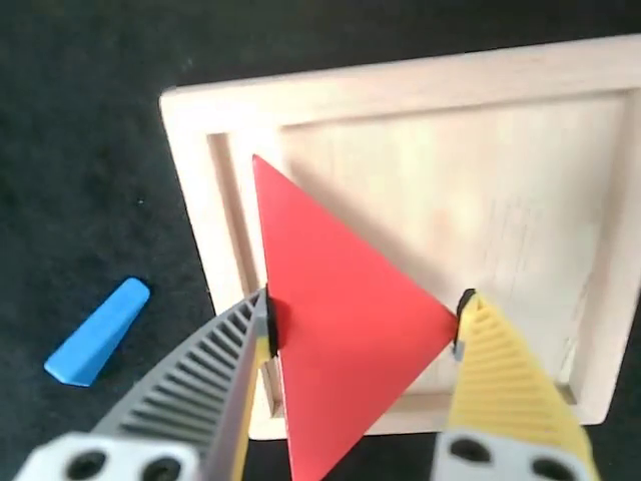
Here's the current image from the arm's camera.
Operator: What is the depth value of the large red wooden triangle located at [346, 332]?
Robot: 11.5 centimeters
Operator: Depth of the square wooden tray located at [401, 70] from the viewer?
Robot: 10.5 centimeters
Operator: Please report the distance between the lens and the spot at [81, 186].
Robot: 12.4 centimeters
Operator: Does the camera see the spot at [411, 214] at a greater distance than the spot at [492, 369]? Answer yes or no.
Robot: yes
